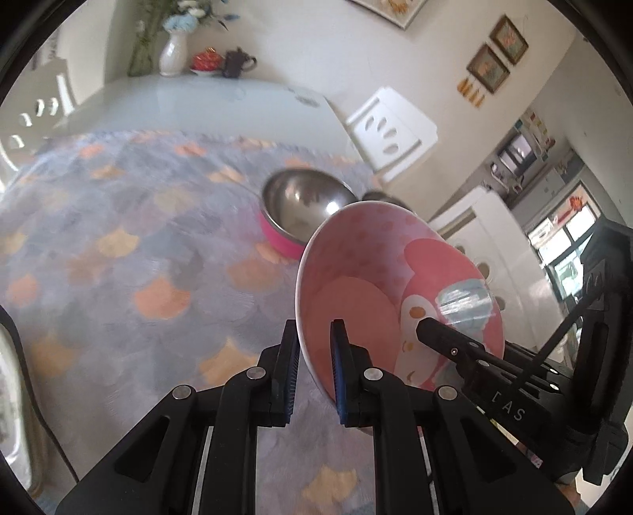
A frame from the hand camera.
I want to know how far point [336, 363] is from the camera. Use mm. 92 mm
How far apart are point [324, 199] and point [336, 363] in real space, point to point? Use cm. 23.6 cm
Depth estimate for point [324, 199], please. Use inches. 11.6 in
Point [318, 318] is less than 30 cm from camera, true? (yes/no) yes
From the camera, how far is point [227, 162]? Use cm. 34.6 cm
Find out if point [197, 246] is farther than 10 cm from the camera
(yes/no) yes
